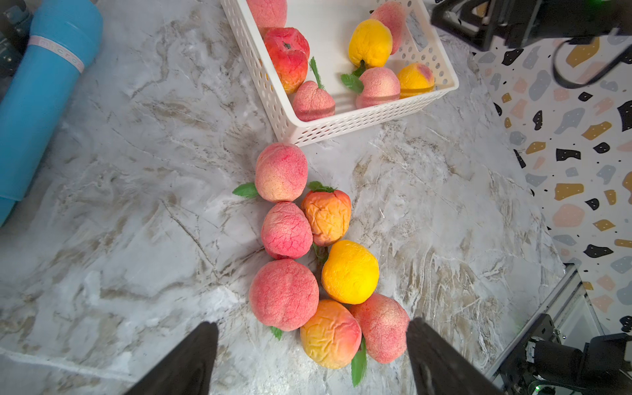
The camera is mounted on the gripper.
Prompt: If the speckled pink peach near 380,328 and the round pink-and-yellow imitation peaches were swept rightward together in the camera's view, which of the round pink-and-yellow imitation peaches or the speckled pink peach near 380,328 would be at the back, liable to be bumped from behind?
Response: the round pink-and-yellow imitation peaches

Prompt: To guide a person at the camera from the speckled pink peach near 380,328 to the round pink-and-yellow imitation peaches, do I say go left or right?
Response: left

